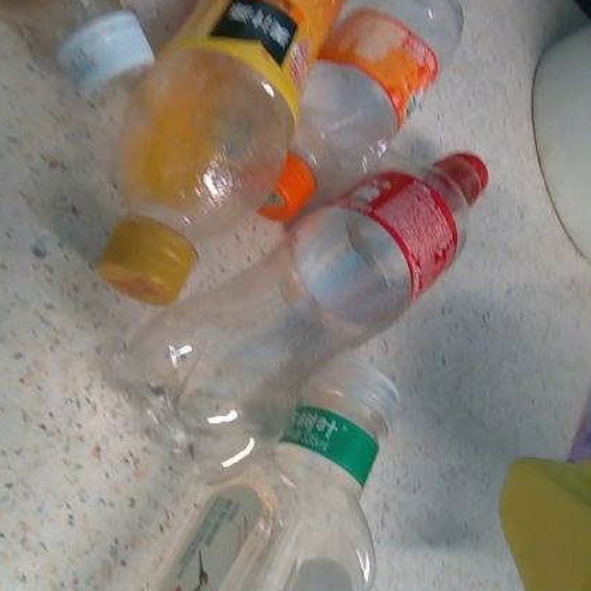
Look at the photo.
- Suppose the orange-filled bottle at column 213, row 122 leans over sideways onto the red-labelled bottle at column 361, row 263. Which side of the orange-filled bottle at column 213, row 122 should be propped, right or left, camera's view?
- right
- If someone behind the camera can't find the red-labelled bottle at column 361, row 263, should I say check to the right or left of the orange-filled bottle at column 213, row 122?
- right
